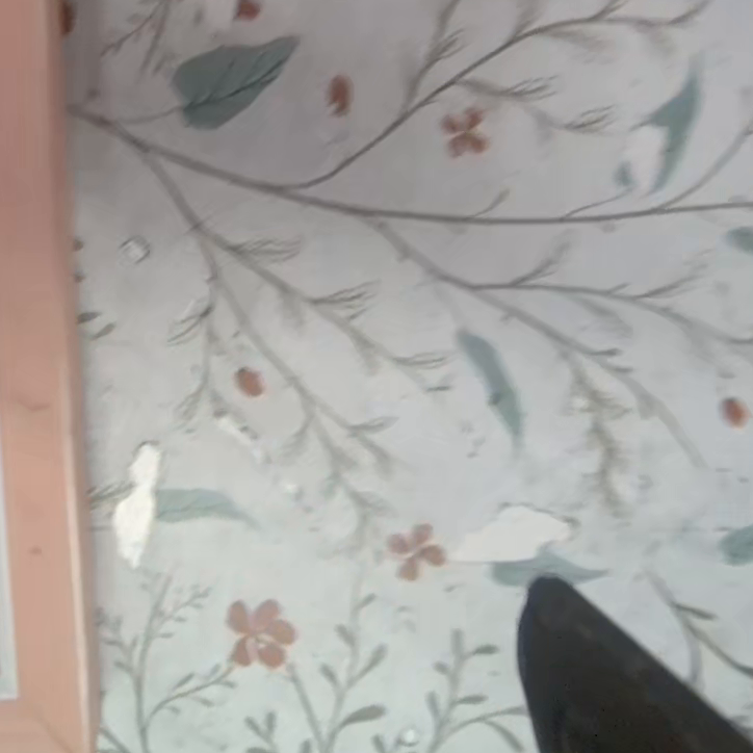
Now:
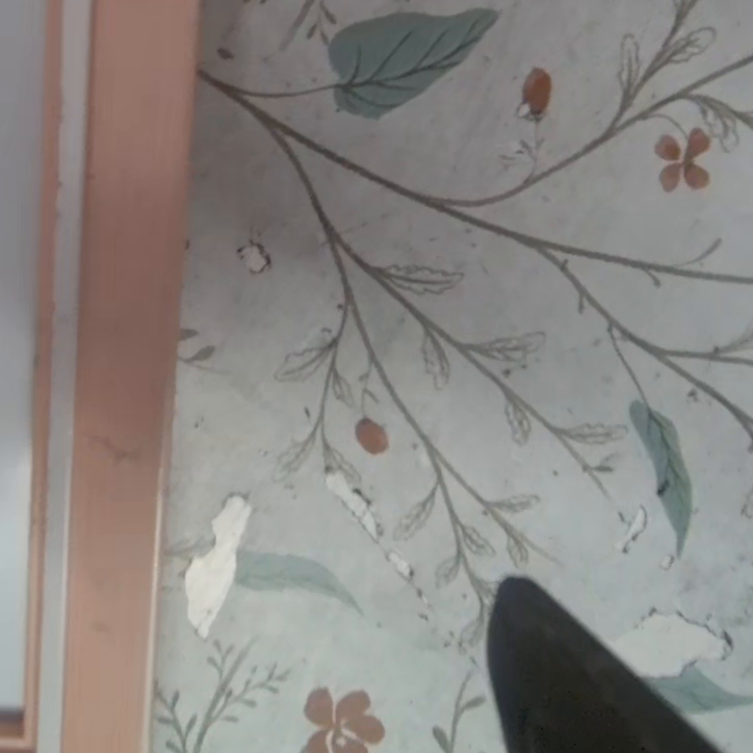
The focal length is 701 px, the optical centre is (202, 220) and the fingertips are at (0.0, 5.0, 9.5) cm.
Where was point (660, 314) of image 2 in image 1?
[467, 256]
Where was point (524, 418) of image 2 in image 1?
[371, 354]
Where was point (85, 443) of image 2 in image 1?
[6, 403]
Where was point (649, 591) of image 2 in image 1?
[498, 487]
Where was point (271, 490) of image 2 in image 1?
[174, 436]
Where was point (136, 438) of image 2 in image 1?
[44, 393]
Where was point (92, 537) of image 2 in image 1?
[20, 477]
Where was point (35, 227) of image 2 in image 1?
out of view
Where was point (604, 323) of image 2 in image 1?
[423, 269]
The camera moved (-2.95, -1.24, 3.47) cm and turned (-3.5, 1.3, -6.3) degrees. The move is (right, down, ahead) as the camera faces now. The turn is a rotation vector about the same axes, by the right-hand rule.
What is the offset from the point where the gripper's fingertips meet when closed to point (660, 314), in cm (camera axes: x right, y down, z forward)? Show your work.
In image 1: (467, 256)
Lens distortion: small
Corrected for the turn = (467, 256) rotated by (3.5, -1.3, 6.3) degrees = (445, 241)
Disparity in x = 445 - 660 = -215 px
Pixels from centre = 445 - 202 = 243 px
Depth = (focal length × move right - pixels from centre × move ahead) / disparity = (701 × (-2.95) - 243 × 3.47) / (-215) = (-2067.95 - 843.21) / (-215) = -2911.16 / (-215) = 13.5 cm
Right of the camera = (x - centre x) × depth / focal length = (660 - 202) × 13.5 / 701 = 8.8 cm
Down from the camera = (y - centre y) × depth / focal length = (314 - 220) × 13.5 / 701 = 1.8 cm
Offset = (right, down, depth) - fingertips = (8.8, 1.8, 13.5) - (0.0, 5.0, 9.5) = (8.8, -3.2, 4.0) cm
Would the fingertips close on that exact spot? no
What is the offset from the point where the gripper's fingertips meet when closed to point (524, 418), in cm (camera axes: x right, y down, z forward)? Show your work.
In image 1: (371, 354)
Lens distortion: small
Corrected for the turn = (371, 354) rotated by (3.5, -1.3, 6.3) degrees = (340, 326)
Disparity in x = 340 - 524 = -184 px
Pixels from centre = 340 - 202 = 138 px
Depth = (focal length × move right - pixels from centre × move ahead) / disparity = (701 × (-2.95) - 138 × 3.47) / (-184) = (-2067.95 - 478.86) / (-184) = -2546.81 / (-184) = 13.8 cm
Right of the camera ≈ 6.4 cm
Down from the camera ≈ 3.7 cm
Offset = (right, down, depth) - fingertips = (6.4, 3.7, 13.8) - (0.0, 5.0, 9.5) = (6.4, -1.3, 4.3) cm
Would the fingertips close on that exact spot? no
